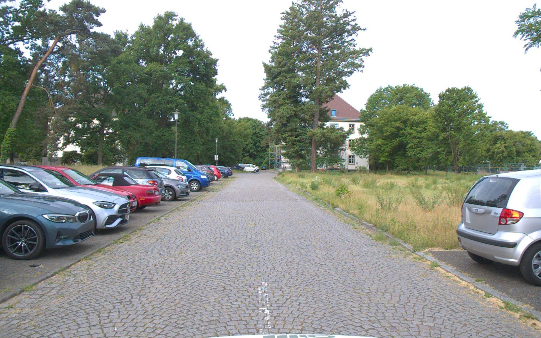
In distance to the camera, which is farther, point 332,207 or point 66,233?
point 332,207

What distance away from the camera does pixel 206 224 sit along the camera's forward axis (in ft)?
39.1

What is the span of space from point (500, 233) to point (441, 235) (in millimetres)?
2907

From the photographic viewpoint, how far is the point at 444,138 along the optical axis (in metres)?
61.2

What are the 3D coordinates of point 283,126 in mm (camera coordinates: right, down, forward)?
(1403, -5984, 71870)

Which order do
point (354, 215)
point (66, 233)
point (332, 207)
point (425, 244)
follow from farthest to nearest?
point (332, 207) → point (354, 215) → point (425, 244) → point (66, 233)

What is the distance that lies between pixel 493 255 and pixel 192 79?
237 ft

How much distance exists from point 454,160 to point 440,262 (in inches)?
2220

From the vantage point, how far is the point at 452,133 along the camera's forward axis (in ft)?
187

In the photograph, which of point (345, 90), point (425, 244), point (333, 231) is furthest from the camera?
point (345, 90)

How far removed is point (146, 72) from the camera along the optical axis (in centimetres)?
7298

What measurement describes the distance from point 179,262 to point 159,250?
1366mm

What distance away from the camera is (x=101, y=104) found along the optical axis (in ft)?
215

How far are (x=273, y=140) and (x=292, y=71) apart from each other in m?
11.6

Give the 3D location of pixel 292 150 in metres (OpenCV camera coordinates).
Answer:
(2.66, -2.33, 69.11)

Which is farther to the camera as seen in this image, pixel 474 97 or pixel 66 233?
pixel 474 97

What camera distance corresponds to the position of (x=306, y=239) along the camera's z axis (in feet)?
31.7

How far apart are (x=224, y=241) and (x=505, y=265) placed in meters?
5.13

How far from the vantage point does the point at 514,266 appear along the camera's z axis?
23.2 ft

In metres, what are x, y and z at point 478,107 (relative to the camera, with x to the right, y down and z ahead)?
(26.39, -7.28, 59.07)

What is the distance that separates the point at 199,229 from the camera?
11.0m

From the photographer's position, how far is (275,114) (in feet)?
232
